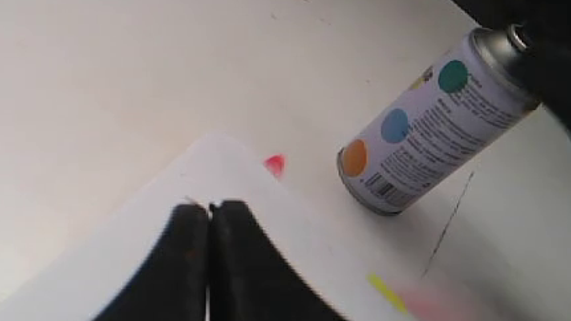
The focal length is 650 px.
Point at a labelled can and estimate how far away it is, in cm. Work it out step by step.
Location: (466, 98)
Edges: (413, 83), (472, 156)
Apparent size = sqrt((472 - 413)**2 + (156 - 83)**2) = 94 px
Actual size ~ 5.6 cm
Depth = focal length * actual size / apparent size = 650 * 5.6 / 94 = 38.7 cm
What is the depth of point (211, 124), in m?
0.431
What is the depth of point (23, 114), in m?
0.358
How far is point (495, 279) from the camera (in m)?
0.475
